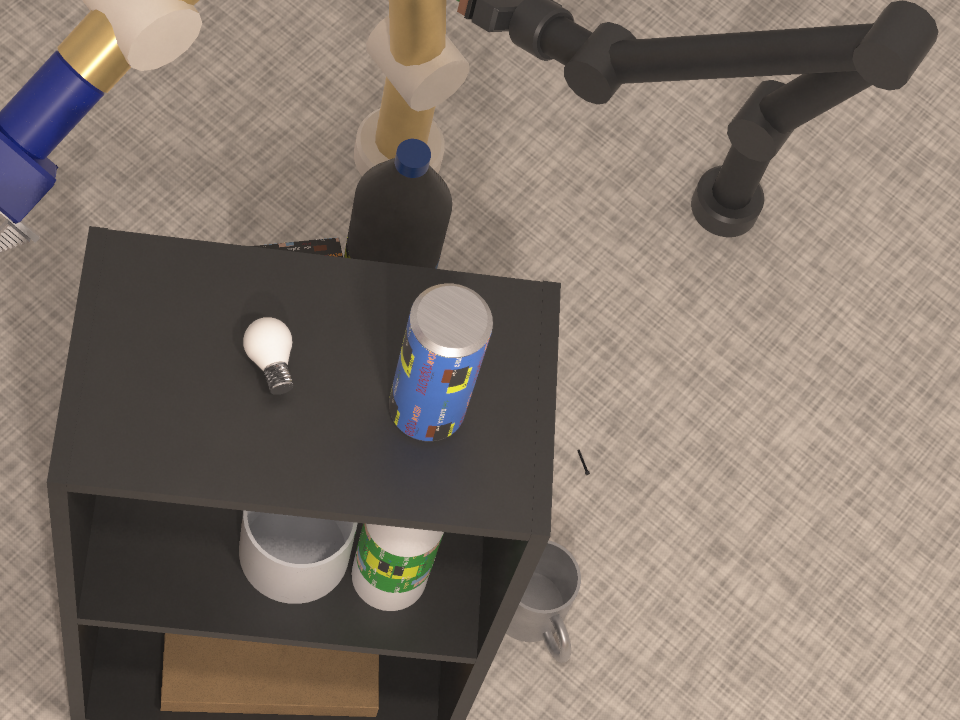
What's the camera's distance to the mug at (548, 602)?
1.93 m

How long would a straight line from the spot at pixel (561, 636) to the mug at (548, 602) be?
0.08 m

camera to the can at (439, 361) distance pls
1.30 m

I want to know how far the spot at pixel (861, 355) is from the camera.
2.11 m

